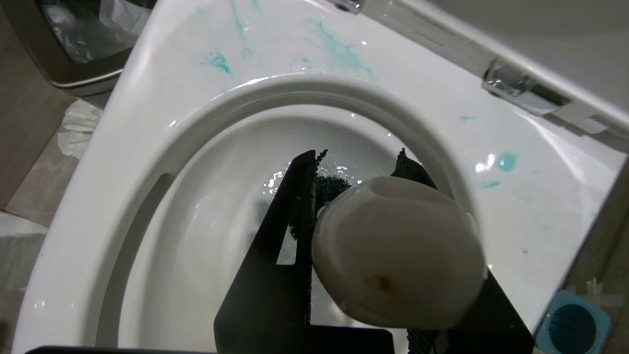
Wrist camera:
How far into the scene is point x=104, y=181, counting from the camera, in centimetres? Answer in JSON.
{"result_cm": 25.8}
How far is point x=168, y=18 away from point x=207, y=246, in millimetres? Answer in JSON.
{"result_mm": 230}
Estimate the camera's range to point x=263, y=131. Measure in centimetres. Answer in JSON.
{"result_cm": 35.1}
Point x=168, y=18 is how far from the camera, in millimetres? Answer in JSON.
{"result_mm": 268}
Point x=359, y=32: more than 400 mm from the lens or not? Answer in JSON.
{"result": false}
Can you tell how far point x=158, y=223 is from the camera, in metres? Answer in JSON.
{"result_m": 0.322}
